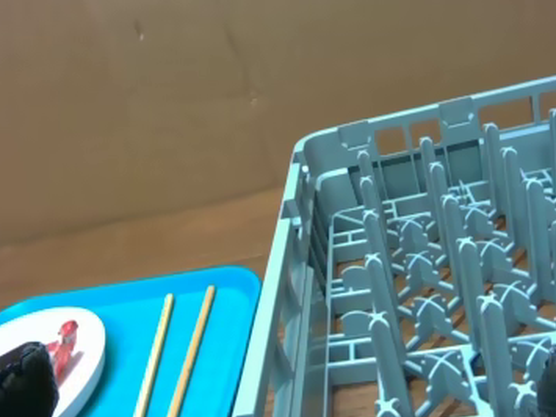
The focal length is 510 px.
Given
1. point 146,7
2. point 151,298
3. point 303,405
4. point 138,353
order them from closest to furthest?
point 303,405, point 138,353, point 151,298, point 146,7

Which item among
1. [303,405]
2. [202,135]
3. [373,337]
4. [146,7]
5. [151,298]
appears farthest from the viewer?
[202,135]

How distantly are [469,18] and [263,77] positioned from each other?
230 mm

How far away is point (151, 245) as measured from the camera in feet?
1.987

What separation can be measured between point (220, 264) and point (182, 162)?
0.598 feet

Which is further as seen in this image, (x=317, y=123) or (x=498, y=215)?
(x=317, y=123)

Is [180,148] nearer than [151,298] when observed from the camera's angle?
No

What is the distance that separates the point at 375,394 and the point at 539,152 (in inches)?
10.69

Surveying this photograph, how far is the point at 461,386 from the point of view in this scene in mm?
283

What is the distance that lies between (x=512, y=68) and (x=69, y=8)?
1.625ft

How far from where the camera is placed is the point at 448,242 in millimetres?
395

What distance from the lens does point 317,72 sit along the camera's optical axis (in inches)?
22.25

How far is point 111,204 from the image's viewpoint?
0.698 meters

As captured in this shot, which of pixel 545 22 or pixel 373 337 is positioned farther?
pixel 545 22

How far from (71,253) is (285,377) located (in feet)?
1.581

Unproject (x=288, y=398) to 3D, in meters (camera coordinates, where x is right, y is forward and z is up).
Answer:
(0.006, 0.250, -0.092)

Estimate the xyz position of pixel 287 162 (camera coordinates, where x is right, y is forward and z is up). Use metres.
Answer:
(0.012, 0.626, 0.057)

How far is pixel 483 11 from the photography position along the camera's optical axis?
507 mm

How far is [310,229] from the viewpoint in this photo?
40.0 cm

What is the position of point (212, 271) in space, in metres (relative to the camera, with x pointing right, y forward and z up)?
(-0.061, 0.478, -0.059)

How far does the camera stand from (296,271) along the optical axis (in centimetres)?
32.9

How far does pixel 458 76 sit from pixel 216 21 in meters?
0.272

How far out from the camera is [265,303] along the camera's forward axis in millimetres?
267
